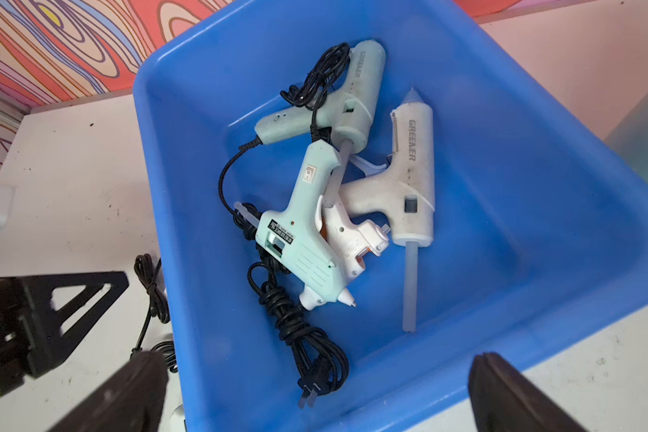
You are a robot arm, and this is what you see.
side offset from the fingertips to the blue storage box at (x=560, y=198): 0.168 m to the right.
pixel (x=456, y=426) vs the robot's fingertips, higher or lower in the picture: Lower.
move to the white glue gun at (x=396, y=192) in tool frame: 0.070 m to the right; 0.053 m down; 0.216 m forward.
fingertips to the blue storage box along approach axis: 0.139 m.
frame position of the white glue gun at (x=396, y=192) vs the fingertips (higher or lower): Higher.
